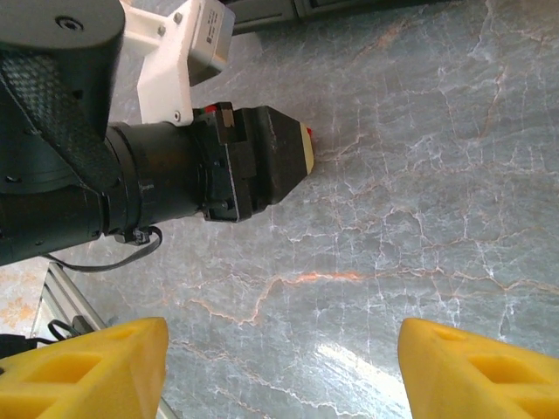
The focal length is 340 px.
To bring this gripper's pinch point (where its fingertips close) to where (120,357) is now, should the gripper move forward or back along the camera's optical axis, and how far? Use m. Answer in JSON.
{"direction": "back", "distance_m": 0.026}

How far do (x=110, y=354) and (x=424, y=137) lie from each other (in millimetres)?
199

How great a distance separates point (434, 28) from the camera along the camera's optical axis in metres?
0.215

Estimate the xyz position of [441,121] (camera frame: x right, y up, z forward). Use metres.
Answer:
(0.095, 0.051, 0.203)

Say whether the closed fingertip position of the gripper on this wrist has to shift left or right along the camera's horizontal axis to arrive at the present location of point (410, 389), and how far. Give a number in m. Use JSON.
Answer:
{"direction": "right", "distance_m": 0.032}

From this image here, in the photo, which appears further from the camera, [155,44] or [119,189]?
[155,44]

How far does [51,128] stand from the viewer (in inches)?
3.91

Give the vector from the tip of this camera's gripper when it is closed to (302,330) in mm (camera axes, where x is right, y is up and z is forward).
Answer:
(14, -54, 151)

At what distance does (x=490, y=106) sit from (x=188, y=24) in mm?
171

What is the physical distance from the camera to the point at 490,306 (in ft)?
0.561

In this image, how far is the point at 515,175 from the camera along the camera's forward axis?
17.3 centimetres

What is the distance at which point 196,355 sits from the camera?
319 mm

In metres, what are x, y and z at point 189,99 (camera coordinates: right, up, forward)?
(-0.051, 0.057, 0.183)

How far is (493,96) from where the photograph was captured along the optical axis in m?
0.186

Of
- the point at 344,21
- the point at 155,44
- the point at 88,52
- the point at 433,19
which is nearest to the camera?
the point at 88,52

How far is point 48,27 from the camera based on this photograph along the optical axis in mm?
90

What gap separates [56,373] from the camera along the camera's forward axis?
0.227 feet

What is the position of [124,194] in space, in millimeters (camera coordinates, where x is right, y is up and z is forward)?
(-75, 6, 161)

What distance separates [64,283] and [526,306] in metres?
0.669

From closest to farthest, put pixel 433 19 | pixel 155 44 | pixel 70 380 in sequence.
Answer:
pixel 70 380, pixel 155 44, pixel 433 19

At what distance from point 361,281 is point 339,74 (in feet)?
0.509

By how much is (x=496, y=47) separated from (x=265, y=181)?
15.0cm

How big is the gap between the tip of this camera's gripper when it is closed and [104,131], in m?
0.095

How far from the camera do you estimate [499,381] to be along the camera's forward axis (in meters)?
0.072

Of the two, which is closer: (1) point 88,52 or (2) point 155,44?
(1) point 88,52

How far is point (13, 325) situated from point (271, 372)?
651 millimetres

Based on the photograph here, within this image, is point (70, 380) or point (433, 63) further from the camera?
point (433, 63)
